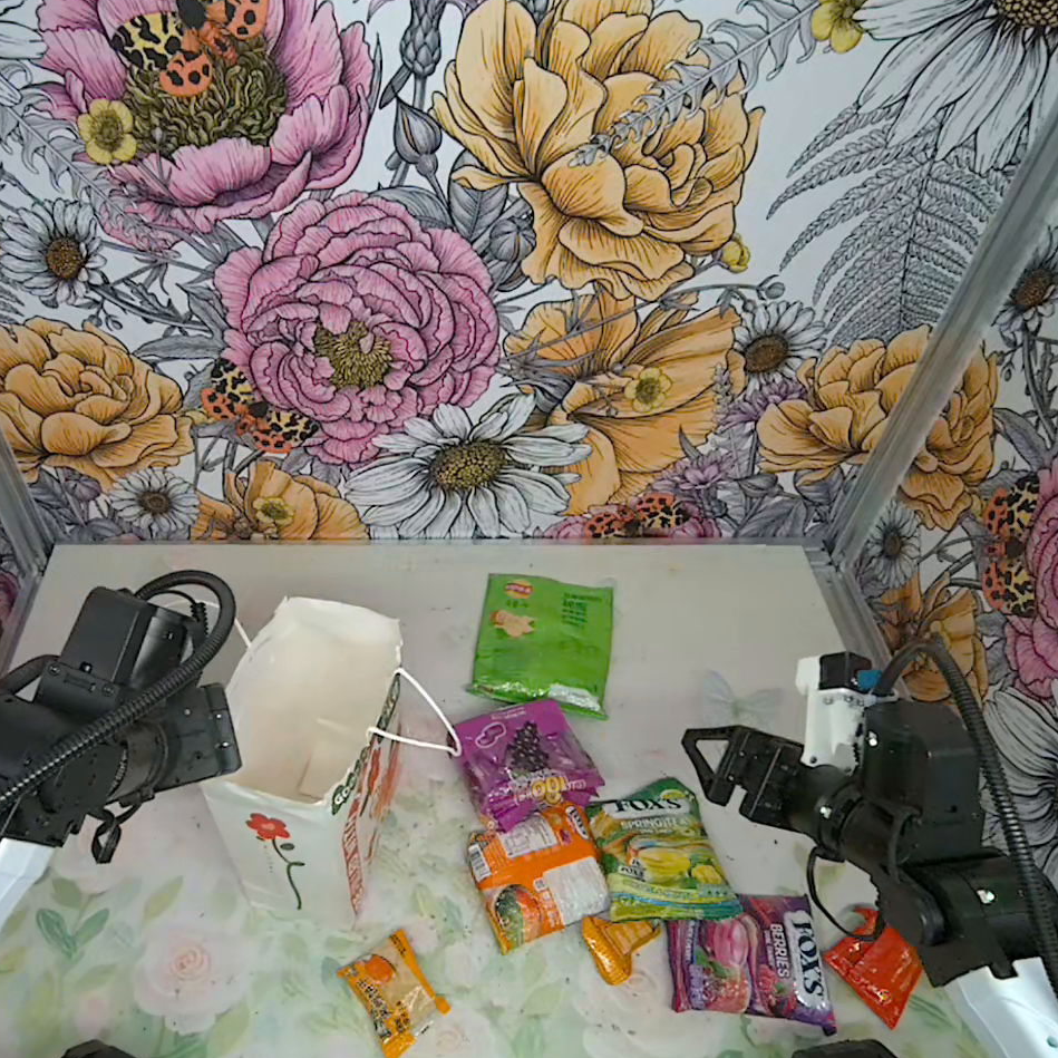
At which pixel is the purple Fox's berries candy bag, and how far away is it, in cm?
(767, 958), 83.0 cm
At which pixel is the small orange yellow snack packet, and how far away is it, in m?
(389, 984), 0.826 m
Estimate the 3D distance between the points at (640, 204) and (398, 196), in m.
0.259
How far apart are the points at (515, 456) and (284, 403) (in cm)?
31.7
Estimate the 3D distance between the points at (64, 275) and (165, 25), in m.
0.287
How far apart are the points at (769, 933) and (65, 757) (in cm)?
71.9
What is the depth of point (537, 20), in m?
0.785
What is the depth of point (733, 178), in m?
0.890
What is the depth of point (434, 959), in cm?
85.9
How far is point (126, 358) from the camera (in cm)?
103.0
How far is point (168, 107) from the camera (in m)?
0.829
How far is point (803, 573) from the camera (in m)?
1.228
